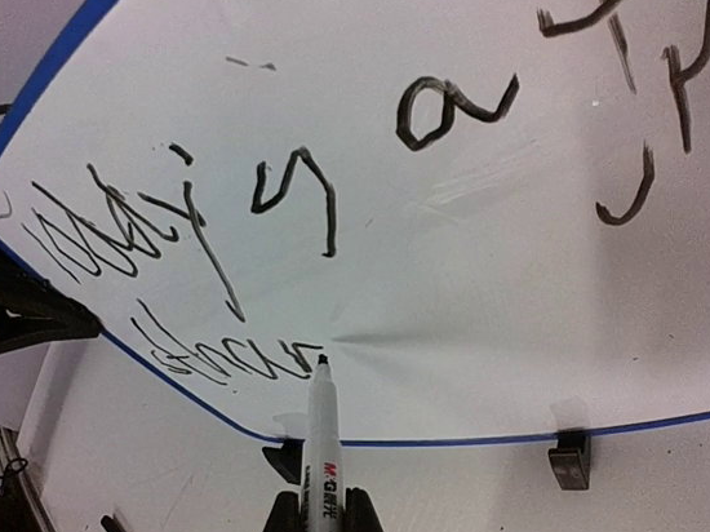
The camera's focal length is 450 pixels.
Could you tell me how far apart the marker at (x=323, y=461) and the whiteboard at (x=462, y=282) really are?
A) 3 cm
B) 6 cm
B
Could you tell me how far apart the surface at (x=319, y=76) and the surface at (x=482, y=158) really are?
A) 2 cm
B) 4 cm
B
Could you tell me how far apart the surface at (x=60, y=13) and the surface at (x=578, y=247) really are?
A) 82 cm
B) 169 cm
A
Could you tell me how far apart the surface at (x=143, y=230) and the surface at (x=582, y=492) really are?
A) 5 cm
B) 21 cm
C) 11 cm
B
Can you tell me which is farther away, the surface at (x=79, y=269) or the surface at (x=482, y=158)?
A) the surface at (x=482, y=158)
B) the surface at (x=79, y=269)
B
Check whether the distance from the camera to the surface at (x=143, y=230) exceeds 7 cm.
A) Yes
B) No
A
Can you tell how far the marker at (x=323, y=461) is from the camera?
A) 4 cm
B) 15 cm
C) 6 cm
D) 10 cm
D
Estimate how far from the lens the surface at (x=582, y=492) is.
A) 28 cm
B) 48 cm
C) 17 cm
C
